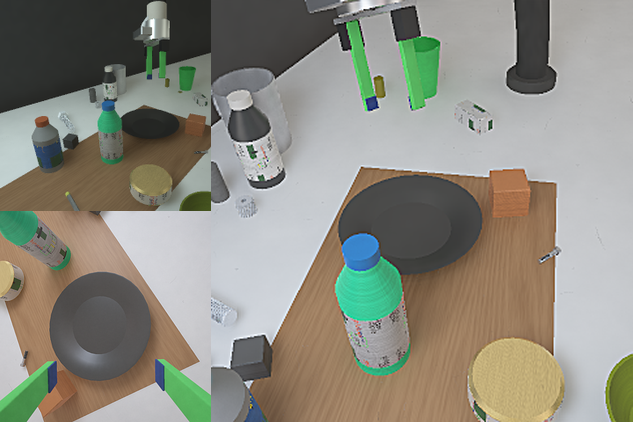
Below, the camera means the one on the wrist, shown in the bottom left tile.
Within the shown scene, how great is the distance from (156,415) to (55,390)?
0.16m

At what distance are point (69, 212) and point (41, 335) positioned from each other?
10.78 inches

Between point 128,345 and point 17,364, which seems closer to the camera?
point 128,345

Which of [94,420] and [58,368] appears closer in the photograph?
[94,420]

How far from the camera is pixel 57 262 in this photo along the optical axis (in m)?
0.30

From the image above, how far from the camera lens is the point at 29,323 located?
32.8 cm

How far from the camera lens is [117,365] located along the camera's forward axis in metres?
0.24

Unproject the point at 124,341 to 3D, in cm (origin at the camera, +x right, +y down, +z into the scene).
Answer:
(3.1, 4.1, 24.9)

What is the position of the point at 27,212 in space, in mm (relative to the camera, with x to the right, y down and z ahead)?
(-110, -146, 215)

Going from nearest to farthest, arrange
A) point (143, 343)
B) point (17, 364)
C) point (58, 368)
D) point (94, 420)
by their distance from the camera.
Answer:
point (143, 343)
point (94, 420)
point (58, 368)
point (17, 364)

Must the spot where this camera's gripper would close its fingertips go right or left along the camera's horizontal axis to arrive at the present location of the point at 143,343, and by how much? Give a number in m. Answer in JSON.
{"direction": "right", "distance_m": 0.055}

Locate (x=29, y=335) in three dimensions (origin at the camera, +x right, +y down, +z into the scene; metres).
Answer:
(-0.162, 0.041, 0.324)

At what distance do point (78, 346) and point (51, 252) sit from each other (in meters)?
0.18

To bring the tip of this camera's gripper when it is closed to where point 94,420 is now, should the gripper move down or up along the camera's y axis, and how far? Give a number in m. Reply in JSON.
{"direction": "down", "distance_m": 0.130}

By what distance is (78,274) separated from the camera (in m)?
0.30

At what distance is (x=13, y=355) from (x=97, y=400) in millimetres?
208

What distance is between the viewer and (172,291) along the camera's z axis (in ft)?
0.79

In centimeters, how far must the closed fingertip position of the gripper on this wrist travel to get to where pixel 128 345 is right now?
12.5

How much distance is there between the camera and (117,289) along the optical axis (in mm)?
260

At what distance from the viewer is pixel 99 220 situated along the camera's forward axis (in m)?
0.31

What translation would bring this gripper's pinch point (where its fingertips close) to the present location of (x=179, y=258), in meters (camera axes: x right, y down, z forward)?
(0.119, -0.137, 0.123)

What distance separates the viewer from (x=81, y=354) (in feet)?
0.88

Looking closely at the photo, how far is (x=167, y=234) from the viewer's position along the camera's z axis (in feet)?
0.84

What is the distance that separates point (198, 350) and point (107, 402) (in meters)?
0.16

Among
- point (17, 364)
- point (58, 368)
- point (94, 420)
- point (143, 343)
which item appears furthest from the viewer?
point (17, 364)

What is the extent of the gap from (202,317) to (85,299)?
0.632 ft
